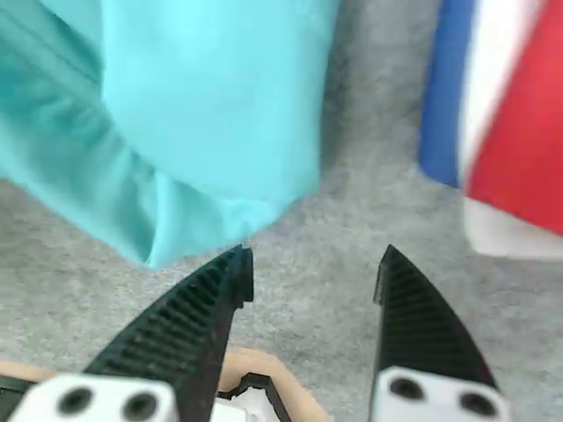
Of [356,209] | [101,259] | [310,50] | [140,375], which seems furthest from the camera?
[101,259]

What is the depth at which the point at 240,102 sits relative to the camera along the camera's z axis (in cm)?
14.4

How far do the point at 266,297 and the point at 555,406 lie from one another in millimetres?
184

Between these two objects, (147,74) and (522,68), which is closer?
(522,68)

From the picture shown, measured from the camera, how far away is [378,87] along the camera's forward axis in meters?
0.14

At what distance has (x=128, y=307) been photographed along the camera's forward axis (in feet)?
0.69

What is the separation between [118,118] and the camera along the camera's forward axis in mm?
153

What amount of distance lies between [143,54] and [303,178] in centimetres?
7.3

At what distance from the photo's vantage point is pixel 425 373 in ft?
0.26

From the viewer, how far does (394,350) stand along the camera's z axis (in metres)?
0.09

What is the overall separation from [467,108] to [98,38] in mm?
123

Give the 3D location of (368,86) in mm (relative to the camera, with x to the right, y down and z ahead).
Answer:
(33, -43, 143)

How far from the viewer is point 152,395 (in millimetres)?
74

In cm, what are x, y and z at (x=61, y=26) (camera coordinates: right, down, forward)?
(-7.6, -6.4, 14.2)

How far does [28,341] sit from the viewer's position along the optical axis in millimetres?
231

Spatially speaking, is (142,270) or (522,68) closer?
(522,68)
